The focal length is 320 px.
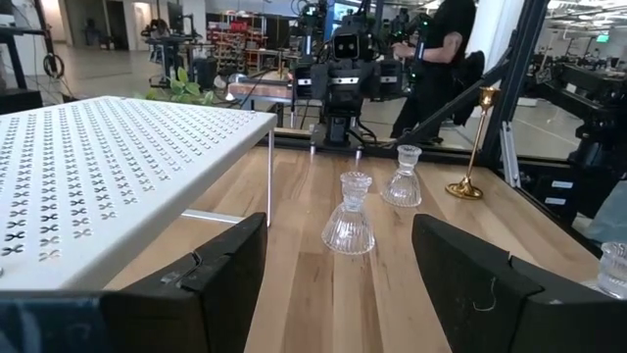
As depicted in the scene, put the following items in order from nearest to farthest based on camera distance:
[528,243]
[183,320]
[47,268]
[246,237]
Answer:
[183,320], [246,237], [47,268], [528,243]

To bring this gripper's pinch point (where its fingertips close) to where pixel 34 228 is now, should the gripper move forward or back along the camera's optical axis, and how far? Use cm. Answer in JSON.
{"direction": "forward", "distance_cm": 2.4}

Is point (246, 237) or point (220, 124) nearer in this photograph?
point (246, 237)

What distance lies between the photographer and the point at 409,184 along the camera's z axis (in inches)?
21.34

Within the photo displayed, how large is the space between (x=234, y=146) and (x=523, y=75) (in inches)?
27.36

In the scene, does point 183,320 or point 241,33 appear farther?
point 241,33

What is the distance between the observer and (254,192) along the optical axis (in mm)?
532

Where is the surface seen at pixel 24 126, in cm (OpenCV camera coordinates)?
(-23.7, -4.4, 25.7)

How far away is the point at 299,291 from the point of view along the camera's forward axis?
32.8 cm

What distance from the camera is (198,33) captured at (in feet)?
11.677

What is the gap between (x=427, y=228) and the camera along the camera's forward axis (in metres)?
0.096

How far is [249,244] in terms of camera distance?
8.3 cm

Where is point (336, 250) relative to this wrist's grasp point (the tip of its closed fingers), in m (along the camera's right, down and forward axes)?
(0.016, 0.068, 0.289)

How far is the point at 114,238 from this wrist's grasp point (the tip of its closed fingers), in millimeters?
101

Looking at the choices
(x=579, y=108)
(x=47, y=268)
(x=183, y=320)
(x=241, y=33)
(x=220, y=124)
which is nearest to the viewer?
(x=183, y=320)

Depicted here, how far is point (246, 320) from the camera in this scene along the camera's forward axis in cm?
8.0

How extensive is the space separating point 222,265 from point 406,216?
0.461m

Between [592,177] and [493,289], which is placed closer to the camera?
[493,289]

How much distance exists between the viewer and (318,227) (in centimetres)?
44.5

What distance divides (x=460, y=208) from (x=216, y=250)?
53.9 centimetres

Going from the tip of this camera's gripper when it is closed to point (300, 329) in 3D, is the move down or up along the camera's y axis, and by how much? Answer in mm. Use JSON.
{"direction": "down", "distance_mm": 115}

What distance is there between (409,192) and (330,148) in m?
0.264

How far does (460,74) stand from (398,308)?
5.199 feet

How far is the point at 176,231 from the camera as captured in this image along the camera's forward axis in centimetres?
40.7

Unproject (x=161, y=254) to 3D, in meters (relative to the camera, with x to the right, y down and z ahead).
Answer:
(-0.177, 0.084, 0.362)

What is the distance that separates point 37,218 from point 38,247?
0.025m

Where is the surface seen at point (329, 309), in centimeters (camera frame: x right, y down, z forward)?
(1.4, 12.6, 31.1)
